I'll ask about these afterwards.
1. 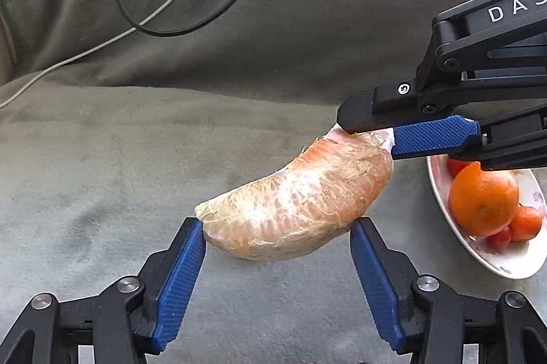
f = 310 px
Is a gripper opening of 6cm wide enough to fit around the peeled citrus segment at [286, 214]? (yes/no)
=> Yes
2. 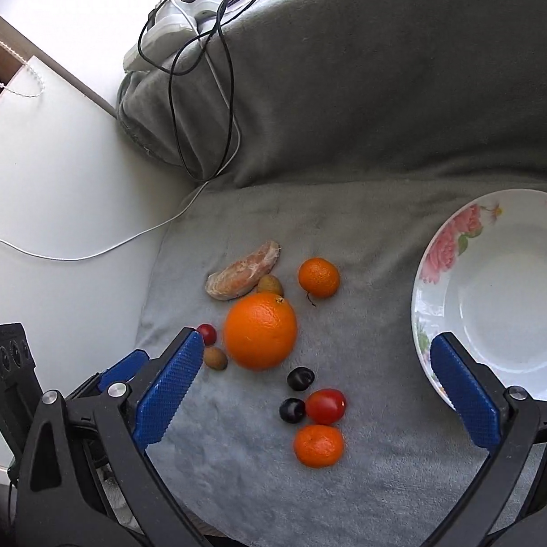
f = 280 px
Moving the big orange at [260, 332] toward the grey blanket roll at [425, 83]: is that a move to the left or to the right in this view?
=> right
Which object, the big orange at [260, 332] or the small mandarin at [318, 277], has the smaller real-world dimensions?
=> small mandarin
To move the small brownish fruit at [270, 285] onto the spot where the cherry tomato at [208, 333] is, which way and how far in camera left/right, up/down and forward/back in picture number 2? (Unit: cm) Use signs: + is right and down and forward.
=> -7.7, 6.0, 2.3
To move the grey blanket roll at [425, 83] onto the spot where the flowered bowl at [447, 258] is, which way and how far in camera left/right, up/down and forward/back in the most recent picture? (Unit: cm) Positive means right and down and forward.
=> 1.4, 13.8, 1.8
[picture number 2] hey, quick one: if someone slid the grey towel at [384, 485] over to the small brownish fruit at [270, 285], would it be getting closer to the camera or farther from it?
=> farther
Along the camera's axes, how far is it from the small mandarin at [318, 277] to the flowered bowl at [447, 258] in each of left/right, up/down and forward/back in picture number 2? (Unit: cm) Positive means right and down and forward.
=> 9.7, -1.6, -3.7
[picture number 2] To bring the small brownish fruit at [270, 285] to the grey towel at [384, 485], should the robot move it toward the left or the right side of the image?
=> right
